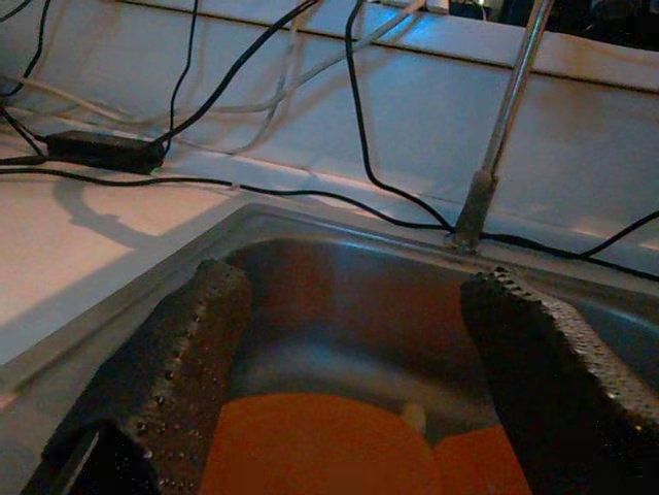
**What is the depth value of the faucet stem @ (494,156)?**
Approximately 43.2 centimeters

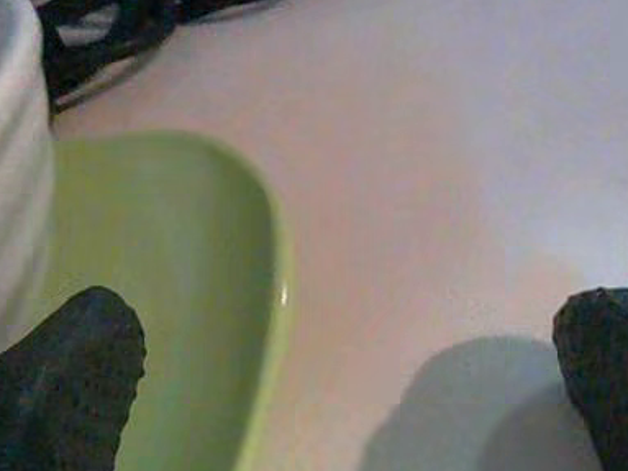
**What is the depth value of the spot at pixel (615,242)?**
Approximately 12.7 centimeters

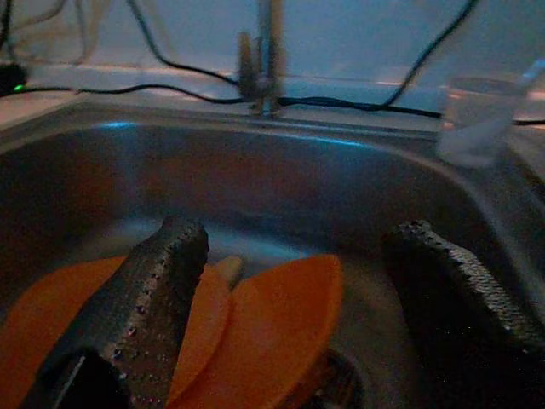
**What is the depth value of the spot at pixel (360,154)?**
Approximately 36.3 centimeters

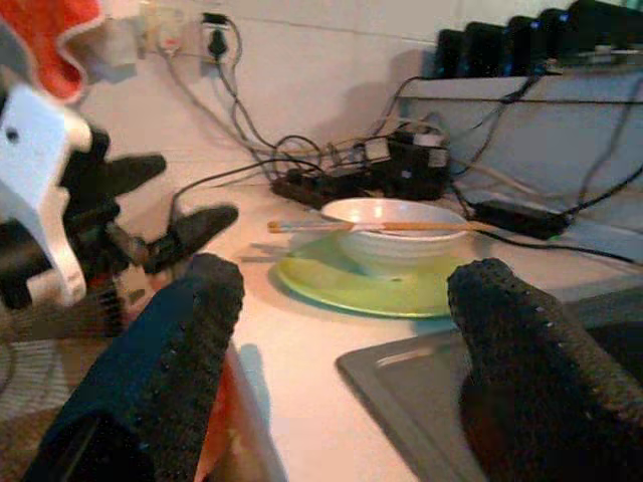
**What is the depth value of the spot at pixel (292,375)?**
Approximately 30.2 centimeters

